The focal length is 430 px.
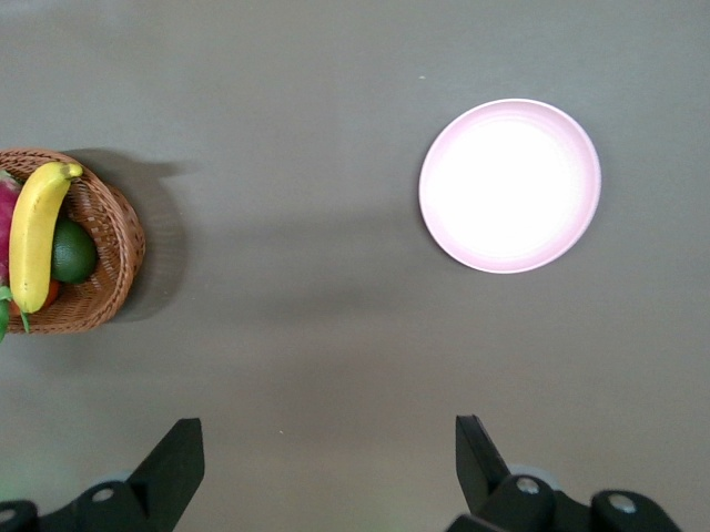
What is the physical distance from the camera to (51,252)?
53.9 cm

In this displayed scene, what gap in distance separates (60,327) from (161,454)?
56.9 cm

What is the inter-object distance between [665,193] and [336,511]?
62.3cm

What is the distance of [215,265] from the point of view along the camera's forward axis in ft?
1.947

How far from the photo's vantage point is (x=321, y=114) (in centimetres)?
52.1

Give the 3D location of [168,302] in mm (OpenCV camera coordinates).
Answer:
(-274, 50, 619)

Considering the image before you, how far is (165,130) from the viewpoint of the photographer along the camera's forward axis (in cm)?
55.8

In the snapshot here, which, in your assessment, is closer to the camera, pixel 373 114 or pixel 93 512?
pixel 93 512

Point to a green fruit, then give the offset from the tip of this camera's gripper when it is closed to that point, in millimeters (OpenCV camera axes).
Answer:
(72, 249), offset (-359, -83, 389)

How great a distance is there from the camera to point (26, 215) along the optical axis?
0.503 m

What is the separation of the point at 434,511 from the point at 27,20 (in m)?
0.874

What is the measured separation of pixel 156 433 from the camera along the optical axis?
68.0 centimetres

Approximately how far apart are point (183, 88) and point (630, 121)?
1.742 feet

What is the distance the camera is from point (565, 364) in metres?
0.544

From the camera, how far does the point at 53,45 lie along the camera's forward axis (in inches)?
21.90

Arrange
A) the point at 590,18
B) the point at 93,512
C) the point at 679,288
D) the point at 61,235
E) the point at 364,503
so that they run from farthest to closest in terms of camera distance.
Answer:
the point at 364,503
the point at 61,235
the point at 679,288
the point at 590,18
the point at 93,512

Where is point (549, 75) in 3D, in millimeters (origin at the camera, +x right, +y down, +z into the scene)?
(212, -212, 470)

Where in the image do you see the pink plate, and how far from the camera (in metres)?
[510,184], 0.495 metres

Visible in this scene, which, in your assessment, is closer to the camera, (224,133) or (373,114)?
(373,114)
